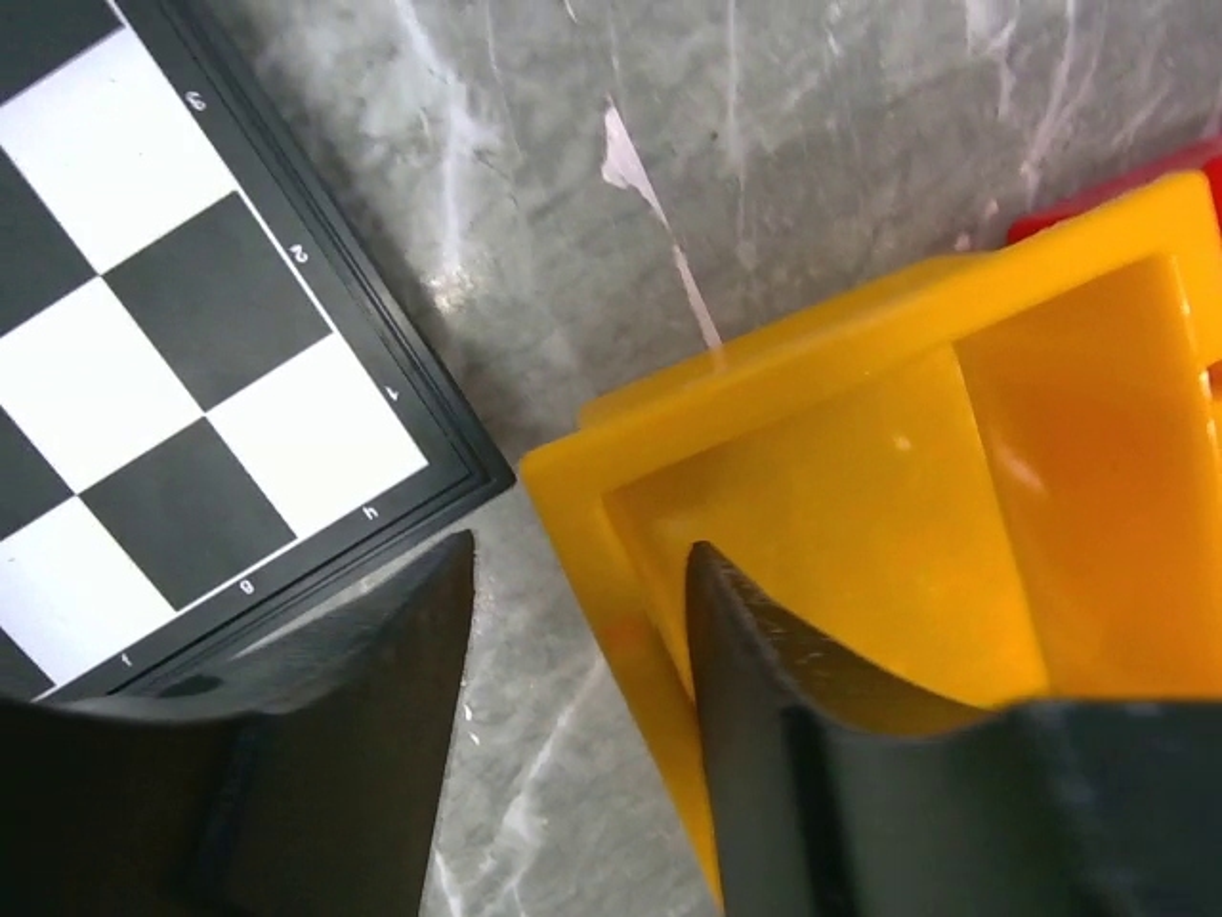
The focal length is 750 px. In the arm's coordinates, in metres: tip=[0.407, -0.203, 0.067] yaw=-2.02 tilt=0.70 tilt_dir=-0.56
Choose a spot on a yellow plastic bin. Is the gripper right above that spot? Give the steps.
Yellow plastic bin: pixel (957, 459)
Where the gripper would land: (578, 552)
Offset right in the picture ≈ 0.104 m
Offset up in the picture ≈ 0.009 m
Picture right, in the arm's axes = (cos(yaw), sin(yaw)) = (cos(-2.02), sin(-2.02)) = (-0.434, -0.901)
Picture up, in the arm's axes = (-sin(yaw), cos(yaw)) = (0.901, -0.434)
Move = offset right · picture right + offset up · picture up = 0.104 · (-0.434, -0.901) + 0.009 · (0.901, -0.434) = (-0.037, -0.098) m
Target = tip + move = (0.407, -0.203) + (-0.037, -0.098) = (0.370, -0.301) m
Length of the move = √((-0.037)² + (-0.098)²) = 0.105 m
Lined up (within 0.02 m)? 0.105 ≥ 0.02, so no
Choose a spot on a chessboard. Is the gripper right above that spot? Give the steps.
Chessboard: pixel (231, 425)
Where the gripper would land: (578, 552)
Offset right in the picture ≈ -0.077 m
Offset up in the picture ≈ 0.022 m
Picture right, in the arm's axes = (cos(yaw), sin(yaw)) = (cos(-2.02), sin(-2.02)) = (-0.434, -0.901)
Picture up, in the arm's axes = (-sin(yaw), cos(yaw)) = (0.901, -0.434)
Move = offset right · picture right + offset up · picture up = -0.077 · (-0.434, -0.901) + 0.022 · (0.901, -0.434) = (0.053, 0.060) m
Target = tip + move = (0.407, -0.203) + (0.053, 0.060) = (0.460, -0.143) m
Length of the move = √(0.053² + 0.060²) = 0.080 m
Lined up (within 0.02 m)? 0.080 ≥ 0.02, so no
